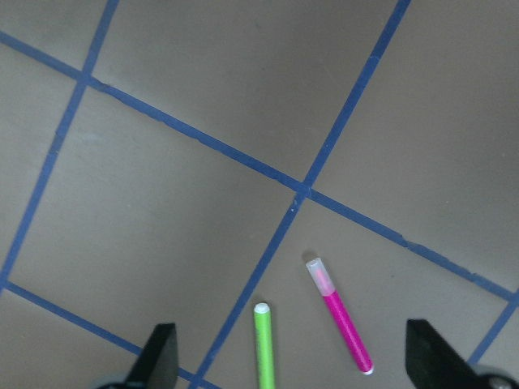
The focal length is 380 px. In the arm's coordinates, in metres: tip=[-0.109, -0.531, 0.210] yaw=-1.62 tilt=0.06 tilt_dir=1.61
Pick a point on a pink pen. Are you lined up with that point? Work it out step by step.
Pink pen: at (316, 267)
Going straight down, the gripper lands at: (286, 227)
Error right in the picture ≈ 0.029 m
Error up in the picture ≈ -0.039 m
Picture right, in the arm's axes = (cos(yaw), sin(yaw)) = (cos(-1.62), sin(-1.62)) = (-0.049, -0.999)
Picture up, in the arm's axes = (-sin(yaw), cos(yaw)) = (0.999, -0.049)
Move = error right * picture right + error up * picture up = 0.029 * (-0.049, -0.999) + (-0.039) * (0.999, -0.049) = (-0.040, -0.027) m
New position = tip + move = (-0.109, -0.531) + (-0.040, -0.027) = (-0.149, -0.558) m
Length of the move = sqrt((-0.040)^2 + (-0.027)^2) = 0.048 m
Lined up (within 0.02 m)? 0.048 >= 0.02, so no
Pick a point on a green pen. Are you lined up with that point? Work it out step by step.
Green pen: at (262, 309)
Going straight down, the gripper lands at: (286, 227)
Error right in the picture ≈ -0.025 m
Error up in the picture ≈ -0.082 m
Picture right, in the arm's axes = (cos(yaw), sin(yaw)) = (cos(-1.62), sin(-1.62)) = (-0.049, -0.999)
Picture up, in the arm's axes = (-sin(yaw), cos(yaw)) = (0.999, -0.049)
Move = error right * picture right + error up * picture up = -0.025 * (-0.049, -0.999) + (-0.082) * (0.999, -0.049) = (-0.081, 0.029) m
New position = tip + move = (-0.109, -0.531) + (-0.081, 0.029) = (-0.190, -0.502) m
Length of the move = sqrt((-0.081)^2 + 0.029^2) = 0.086 m
Lined up (within 0.02 m)? 0.086 >= 0.02, so no
